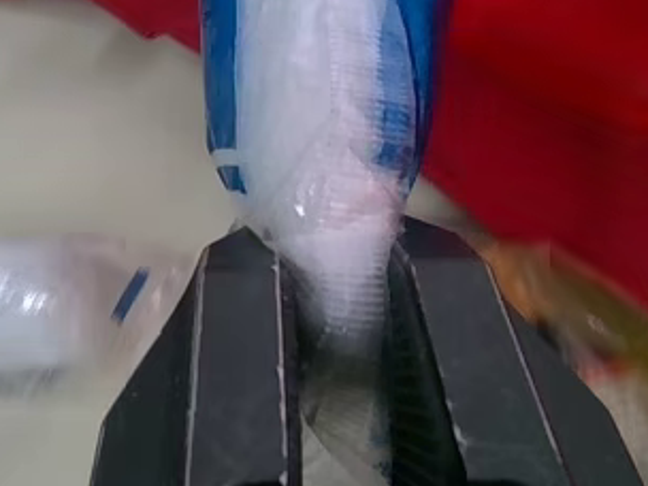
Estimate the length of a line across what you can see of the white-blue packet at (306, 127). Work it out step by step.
Real span ≈ 2.5 cm
Edge pixels: (209, 127), (429, 127)
Span in pixels = 429 - 209 = 220 px
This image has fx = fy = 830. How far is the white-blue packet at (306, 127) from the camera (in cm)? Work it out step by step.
Distance = focal length * real span / span in pixels = 830 * 2.5 / 220 = 9.4 cm
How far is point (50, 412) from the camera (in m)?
0.169
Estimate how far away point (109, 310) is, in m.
0.174
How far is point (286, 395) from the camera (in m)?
0.063
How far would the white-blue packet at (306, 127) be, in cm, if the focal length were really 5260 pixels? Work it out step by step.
Distance = focal length * real span / span in pixels = 5260 * 2.5 / 220 = 59.8 cm
